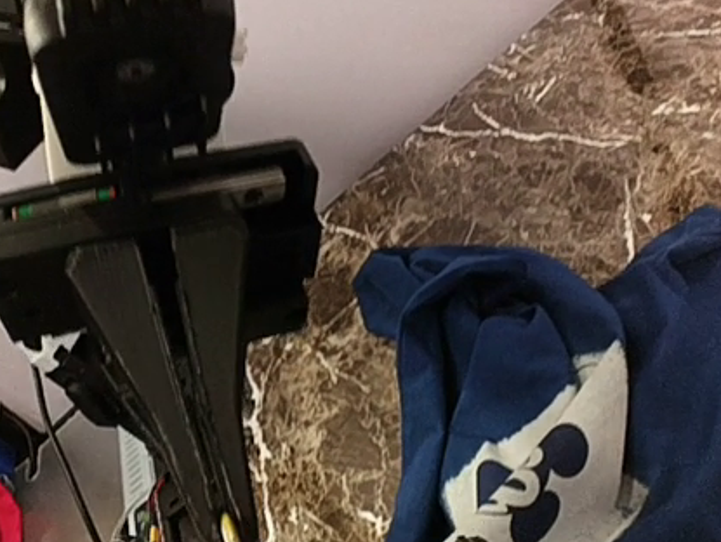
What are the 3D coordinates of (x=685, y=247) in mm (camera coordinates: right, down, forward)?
(183, -13, 302)

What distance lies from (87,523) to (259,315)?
0.45 m

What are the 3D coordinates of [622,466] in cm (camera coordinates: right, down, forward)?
(12.9, 9.4, 26.1)

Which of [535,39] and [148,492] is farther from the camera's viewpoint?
[535,39]

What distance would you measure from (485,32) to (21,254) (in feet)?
2.30

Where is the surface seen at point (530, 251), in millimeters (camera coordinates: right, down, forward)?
(118, -14, 401)

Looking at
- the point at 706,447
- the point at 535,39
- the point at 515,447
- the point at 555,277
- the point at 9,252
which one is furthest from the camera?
the point at 535,39

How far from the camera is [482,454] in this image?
0.30m

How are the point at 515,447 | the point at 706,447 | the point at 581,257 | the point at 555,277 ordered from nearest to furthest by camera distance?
the point at 706,447, the point at 515,447, the point at 555,277, the point at 581,257

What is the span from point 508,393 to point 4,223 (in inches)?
10.03

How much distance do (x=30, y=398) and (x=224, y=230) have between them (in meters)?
0.67

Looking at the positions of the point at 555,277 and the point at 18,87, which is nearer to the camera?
the point at 18,87

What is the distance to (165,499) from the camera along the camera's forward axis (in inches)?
18.32

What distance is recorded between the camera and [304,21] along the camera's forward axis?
0.63 meters

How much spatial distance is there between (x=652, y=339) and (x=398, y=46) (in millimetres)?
510

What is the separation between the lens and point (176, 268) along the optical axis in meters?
0.15

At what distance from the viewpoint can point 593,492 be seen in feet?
0.81

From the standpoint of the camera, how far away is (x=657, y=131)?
43.8 centimetres

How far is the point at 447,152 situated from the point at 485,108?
7.2 cm

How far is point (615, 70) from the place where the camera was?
0.53m

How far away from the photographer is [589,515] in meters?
0.25

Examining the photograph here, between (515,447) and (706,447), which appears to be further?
(515,447)

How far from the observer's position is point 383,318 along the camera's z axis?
0.46 metres
